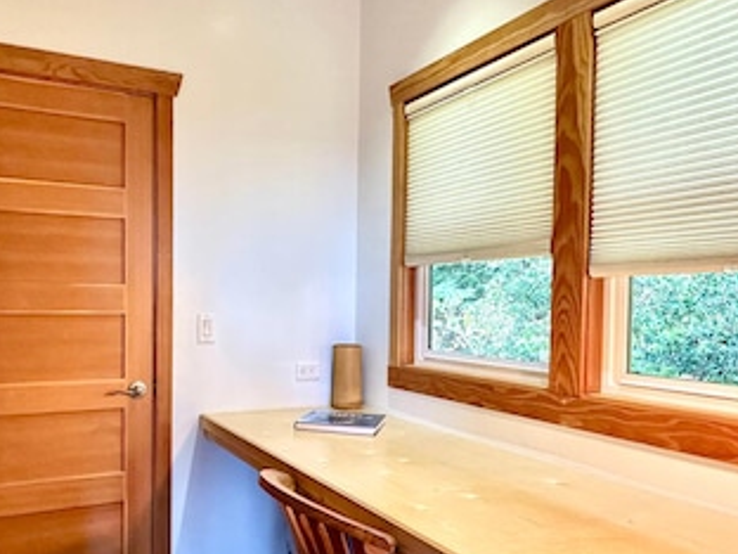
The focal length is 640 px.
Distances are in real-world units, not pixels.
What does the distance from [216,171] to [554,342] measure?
1.42 m

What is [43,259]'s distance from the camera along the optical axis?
7.07 feet

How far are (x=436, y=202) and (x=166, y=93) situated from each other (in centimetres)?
109

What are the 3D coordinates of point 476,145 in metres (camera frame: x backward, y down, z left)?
(-2.26, -0.44, -0.34)

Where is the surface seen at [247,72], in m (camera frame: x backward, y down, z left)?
(-2.61, -0.82, 0.51)

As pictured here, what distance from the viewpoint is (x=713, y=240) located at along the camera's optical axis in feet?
5.17

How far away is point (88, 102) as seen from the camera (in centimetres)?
225

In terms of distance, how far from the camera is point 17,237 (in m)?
2.11

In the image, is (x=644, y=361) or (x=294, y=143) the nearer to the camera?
(x=644, y=361)

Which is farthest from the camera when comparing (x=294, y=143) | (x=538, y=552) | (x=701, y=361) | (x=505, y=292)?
(x=294, y=143)

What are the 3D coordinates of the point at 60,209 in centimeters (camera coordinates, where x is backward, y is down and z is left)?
(-218, -24, 111)

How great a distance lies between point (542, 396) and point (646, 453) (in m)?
0.34

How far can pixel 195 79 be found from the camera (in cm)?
247

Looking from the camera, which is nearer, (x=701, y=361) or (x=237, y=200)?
(x=701, y=361)

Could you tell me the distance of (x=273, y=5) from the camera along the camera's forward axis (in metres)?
2.68

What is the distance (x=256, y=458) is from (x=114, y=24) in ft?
5.42

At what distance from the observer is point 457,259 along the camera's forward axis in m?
2.30

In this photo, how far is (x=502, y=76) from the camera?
2168 millimetres

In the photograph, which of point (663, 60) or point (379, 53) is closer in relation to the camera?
point (663, 60)

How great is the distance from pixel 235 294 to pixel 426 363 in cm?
81

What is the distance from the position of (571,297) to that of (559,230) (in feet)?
0.64

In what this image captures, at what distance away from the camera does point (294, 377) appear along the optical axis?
2.68 meters

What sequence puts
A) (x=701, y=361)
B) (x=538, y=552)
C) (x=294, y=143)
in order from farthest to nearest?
1. (x=294, y=143)
2. (x=701, y=361)
3. (x=538, y=552)
